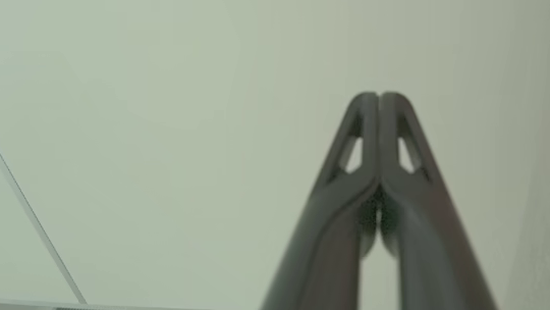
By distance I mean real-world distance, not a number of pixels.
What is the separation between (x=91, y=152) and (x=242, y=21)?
45.6 centimetres

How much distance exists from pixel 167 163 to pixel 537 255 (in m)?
0.749

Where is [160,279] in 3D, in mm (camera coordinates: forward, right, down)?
(1328, -262, 290)

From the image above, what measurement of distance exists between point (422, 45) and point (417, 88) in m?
0.080

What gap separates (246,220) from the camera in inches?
43.87

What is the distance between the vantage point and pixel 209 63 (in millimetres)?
846

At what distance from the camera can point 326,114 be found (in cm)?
86.5

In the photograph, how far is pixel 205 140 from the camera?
3.190ft

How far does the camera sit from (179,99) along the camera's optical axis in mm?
916

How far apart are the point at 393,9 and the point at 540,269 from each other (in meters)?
0.423

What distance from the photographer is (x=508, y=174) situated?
0.875m

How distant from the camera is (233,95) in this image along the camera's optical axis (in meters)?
0.882

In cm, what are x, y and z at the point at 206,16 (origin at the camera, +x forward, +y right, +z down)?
(78.3, -10.5, -21.3)

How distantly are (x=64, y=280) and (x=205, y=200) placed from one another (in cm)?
54.6

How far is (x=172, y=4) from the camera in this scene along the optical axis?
2.564 feet

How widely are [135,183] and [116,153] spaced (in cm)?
8.1

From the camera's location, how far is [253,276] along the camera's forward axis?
4.100ft

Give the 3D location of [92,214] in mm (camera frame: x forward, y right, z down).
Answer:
(1205, -382, 120)
